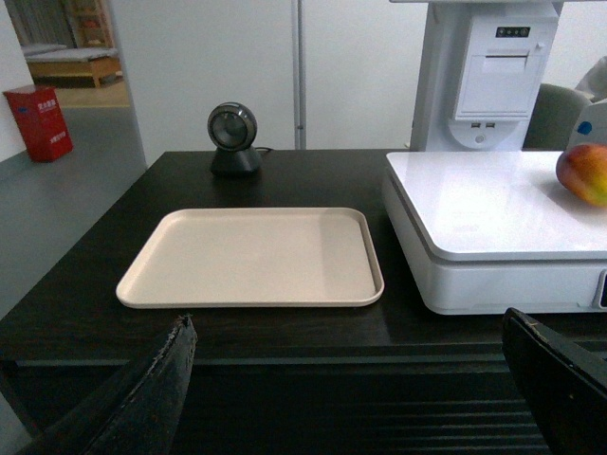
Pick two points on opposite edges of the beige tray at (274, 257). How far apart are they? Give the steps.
Actual size ~ 30.0 cm
Endpoints: (135, 258), (375, 257)
Apparent size = sqrt((375 - 135)**2 + (258 - 257)**2) = 240 px
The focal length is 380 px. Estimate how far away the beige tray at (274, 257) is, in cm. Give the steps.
Distance from the camera = focal length * actual size / apparent size = 380 * 30.0 / 240 = 47.5 cm
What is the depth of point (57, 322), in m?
0.399
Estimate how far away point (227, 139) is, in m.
0.714
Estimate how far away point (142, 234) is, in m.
0.555
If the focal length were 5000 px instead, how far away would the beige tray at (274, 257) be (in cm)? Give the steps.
Distance from the camera = focal length * actual size / apparent size = 5000 * 30.0 / 240 = 625.0 cm
